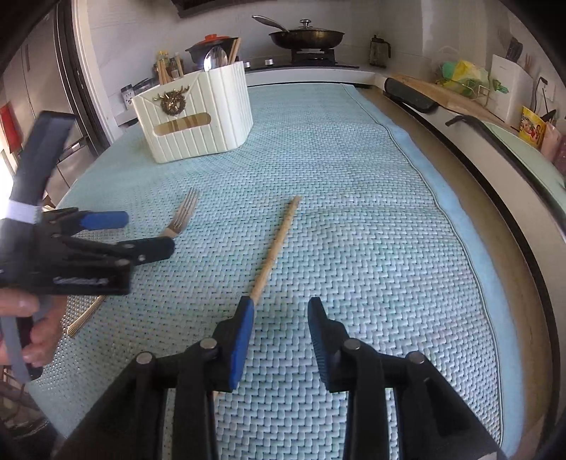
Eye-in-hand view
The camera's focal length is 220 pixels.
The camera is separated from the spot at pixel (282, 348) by 12.2 centimetres.
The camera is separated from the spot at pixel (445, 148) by 26.6 centimetres.
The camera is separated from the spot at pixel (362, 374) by 6.2 centimetres.
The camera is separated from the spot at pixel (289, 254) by 16.5 centimetres.
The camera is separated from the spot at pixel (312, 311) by 10.9 centimetres.
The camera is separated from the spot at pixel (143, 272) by 16.7 centimetres.
